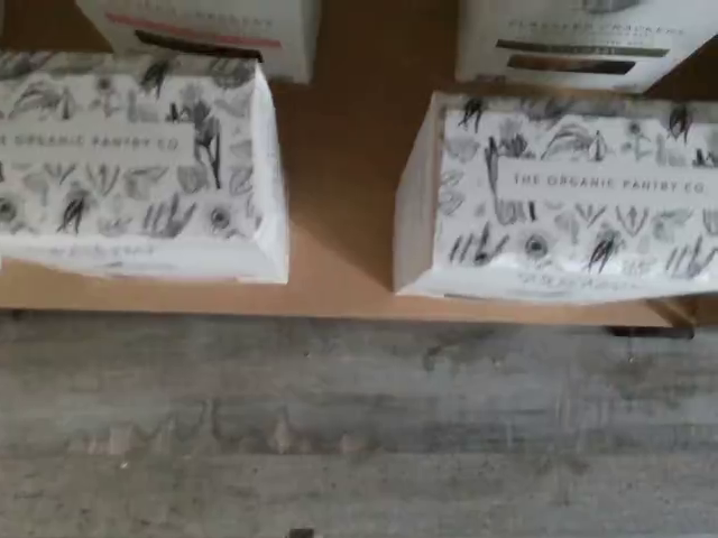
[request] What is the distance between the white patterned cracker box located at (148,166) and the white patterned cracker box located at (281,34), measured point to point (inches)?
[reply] approximately 6.1 in
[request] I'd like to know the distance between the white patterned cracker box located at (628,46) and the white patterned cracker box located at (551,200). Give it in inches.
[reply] approximately 7.1 in
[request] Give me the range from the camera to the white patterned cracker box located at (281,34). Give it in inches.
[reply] approximately 13.9 in
